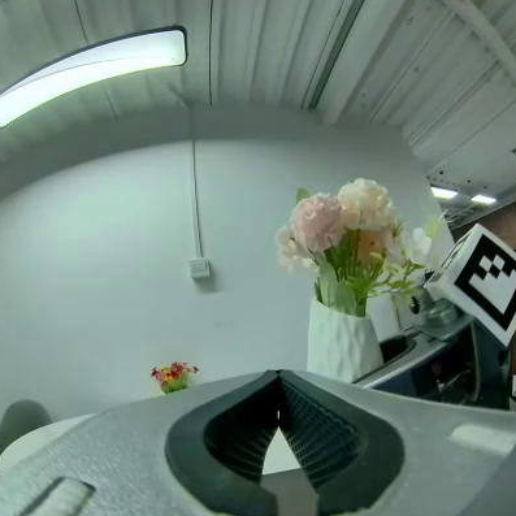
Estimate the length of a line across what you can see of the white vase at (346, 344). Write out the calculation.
Actual size ≈ 6.5 cm
Opposite edges: (308, 334), (379, 354)
Size in the image = sqrt((379 - 308)^2 + (354 - 334)^2) = 74 px
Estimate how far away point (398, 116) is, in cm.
150.0
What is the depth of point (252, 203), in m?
1.04
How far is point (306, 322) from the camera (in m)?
0.96
